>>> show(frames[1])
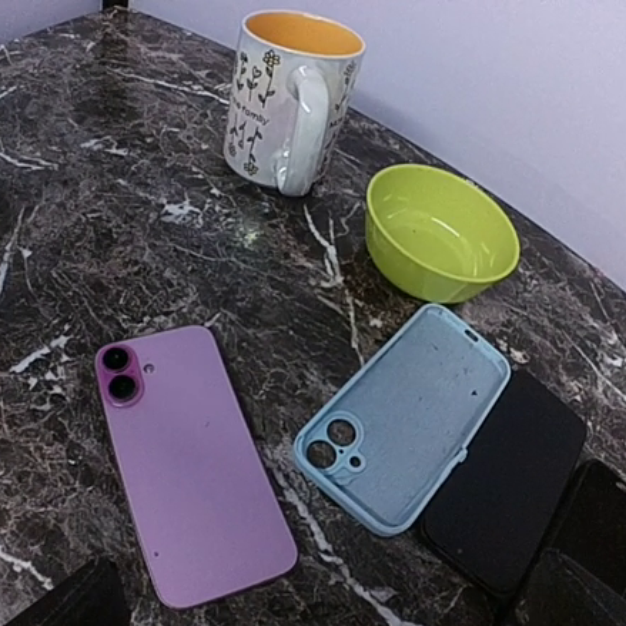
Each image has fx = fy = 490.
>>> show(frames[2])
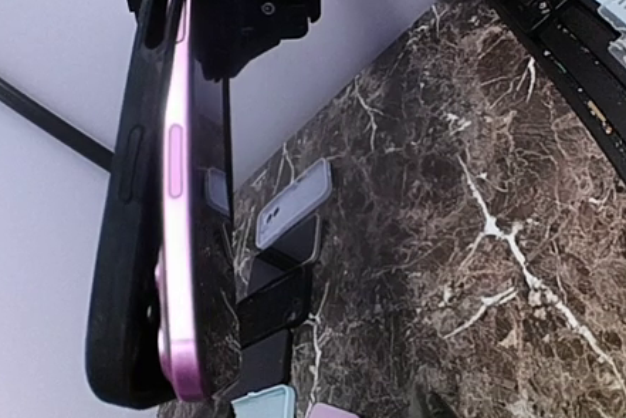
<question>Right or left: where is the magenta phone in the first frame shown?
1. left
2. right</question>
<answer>1</answer>
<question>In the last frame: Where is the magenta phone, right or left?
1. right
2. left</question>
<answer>2</answer>
